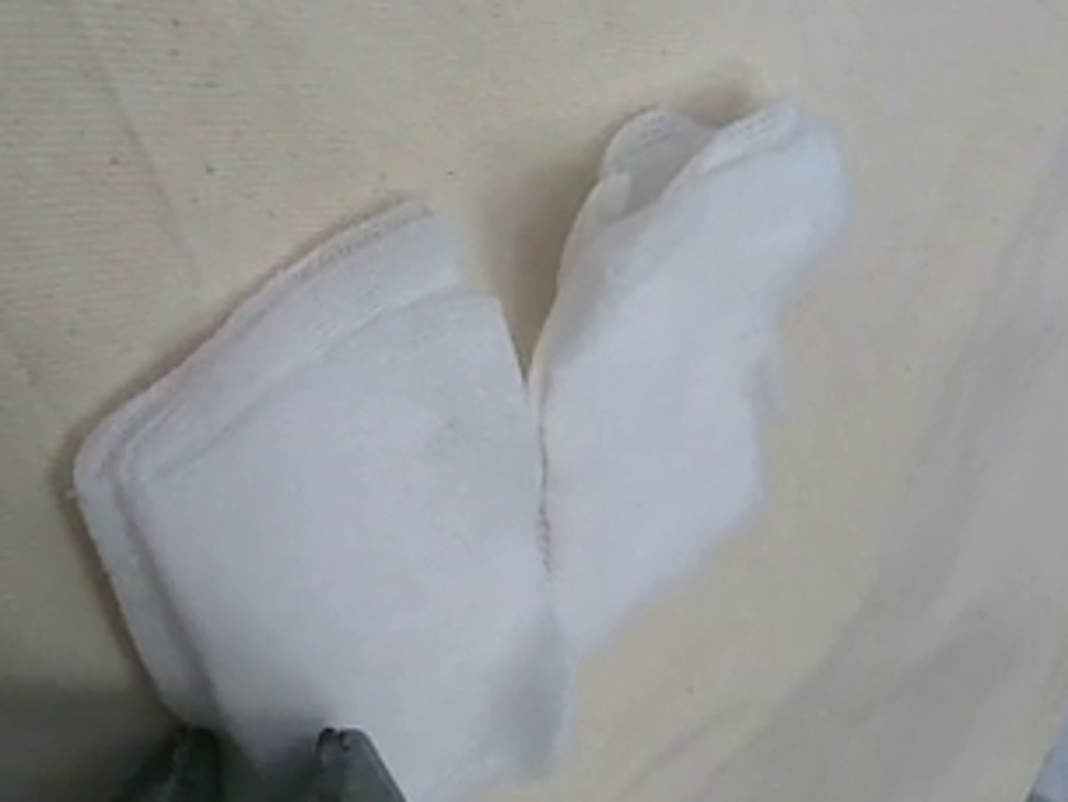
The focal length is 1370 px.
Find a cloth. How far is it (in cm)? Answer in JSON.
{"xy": [698, 229], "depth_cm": 16.5}
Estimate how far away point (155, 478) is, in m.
0.124
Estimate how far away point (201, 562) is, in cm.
13.0
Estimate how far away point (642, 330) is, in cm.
16.6
